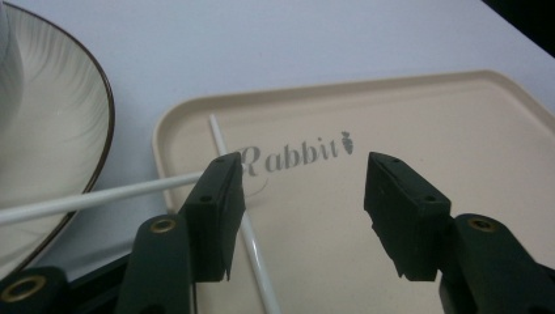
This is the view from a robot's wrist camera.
How much extra distance from the camera does the spot at [401, 38] have compared with the spot at [465, 113]?
Answer:
5.9 centimeters.
Work out whether the plate at pixel [51, 130] or the spot at [424, 147] is the more distant one.
Answer:
The spot at [424, 147].
Check which of the spot at [64, 181] and the spot at [512, 253] is farther from the camera.
Answer:
The spot at [64, 181].
Could you tell me how far apart the spot at [512, 253] and the plate at pixel [51, 130] really are?
Answer:
18.5 centimeters.
Let me know the depth of the spot at [80, 220].
Answer:
12.9 centimeters.
